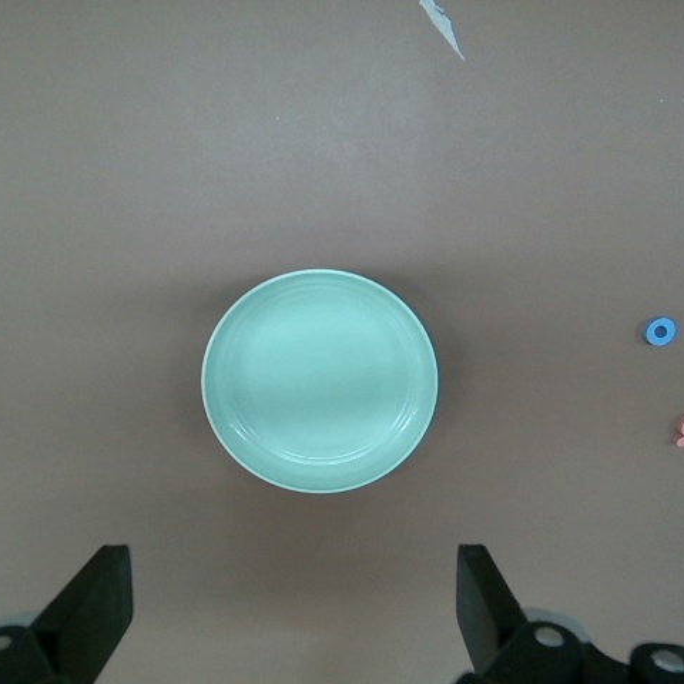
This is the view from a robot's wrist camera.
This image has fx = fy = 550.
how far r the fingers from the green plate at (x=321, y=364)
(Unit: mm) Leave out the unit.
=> 318
